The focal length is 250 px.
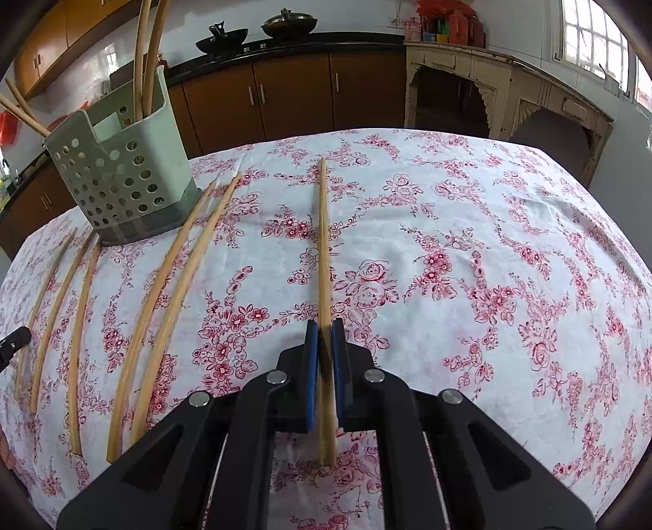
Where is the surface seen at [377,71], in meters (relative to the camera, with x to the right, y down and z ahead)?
(0.260, -0.966, 0.968)

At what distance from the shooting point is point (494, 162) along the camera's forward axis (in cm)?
25.6

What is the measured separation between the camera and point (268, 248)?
0.169 metres

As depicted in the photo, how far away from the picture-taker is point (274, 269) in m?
0.156

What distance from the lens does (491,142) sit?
1.003ft

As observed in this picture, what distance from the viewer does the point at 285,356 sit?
3.70 inches

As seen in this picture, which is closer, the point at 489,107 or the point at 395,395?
the point at 395,395

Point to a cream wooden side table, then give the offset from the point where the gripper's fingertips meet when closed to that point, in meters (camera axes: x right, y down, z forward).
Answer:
(506,94), offset (0.477, -0.487, 0.288)

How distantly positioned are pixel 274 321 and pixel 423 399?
87mm

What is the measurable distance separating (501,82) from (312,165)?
642 mm

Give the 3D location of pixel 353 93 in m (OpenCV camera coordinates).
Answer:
(0.143, -0.871, 1.060)

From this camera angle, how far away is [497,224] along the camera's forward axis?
0.576 ft

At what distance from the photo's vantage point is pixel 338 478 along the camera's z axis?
0.257 feet

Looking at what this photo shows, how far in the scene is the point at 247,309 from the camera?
13.7 cm

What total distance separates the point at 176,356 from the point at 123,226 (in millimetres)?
146

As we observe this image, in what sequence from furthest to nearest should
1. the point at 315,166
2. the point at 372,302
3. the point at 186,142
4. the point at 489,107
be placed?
1. the point at 186,142
2. the point at 489,107
3. the point at 315,166
4. the point at 372,302

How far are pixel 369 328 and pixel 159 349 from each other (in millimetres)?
121

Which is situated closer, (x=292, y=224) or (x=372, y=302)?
(x=372, y=302)
